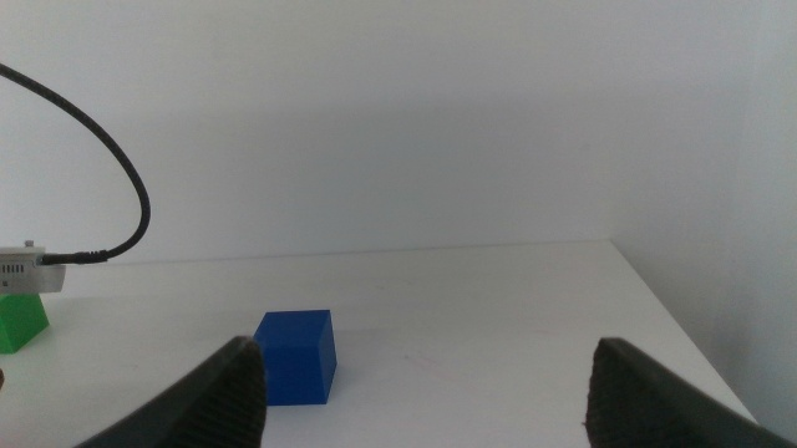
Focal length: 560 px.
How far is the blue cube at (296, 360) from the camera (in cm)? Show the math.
True span: about 6.8 cm
Endpoints: (293, 311), (299, 404)
Span in the image = sqrt((299 - 293)^2 + (404 - 311)^2) = 93 px
Distance from the camera = focal length * true span / span in the image = 560 * 6.8 / 93 = 40.9 cm
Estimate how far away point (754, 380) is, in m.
0.61
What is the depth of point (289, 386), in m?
0.40
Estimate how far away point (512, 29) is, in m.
0.58
